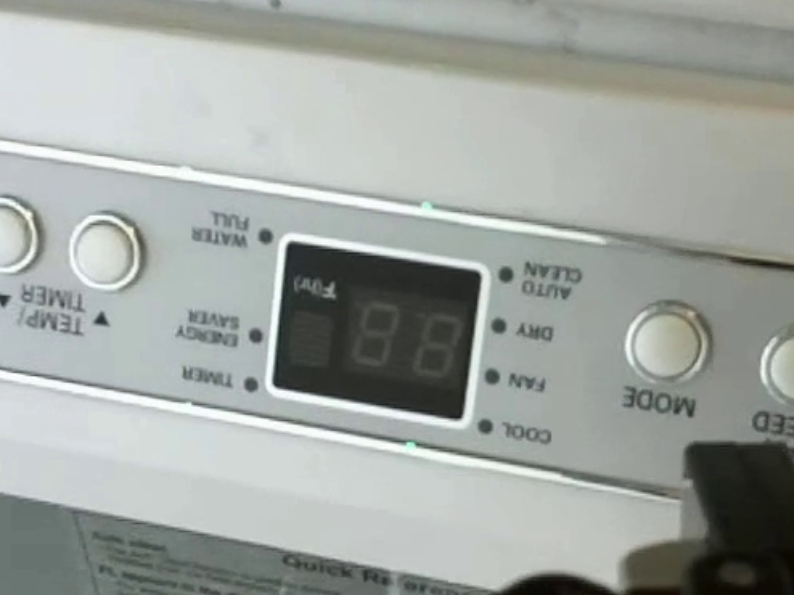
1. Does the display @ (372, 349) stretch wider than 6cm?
nope
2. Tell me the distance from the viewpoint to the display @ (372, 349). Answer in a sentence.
Relative to the camera, the display @ (372, 349) sits at a depth of 0.234m.
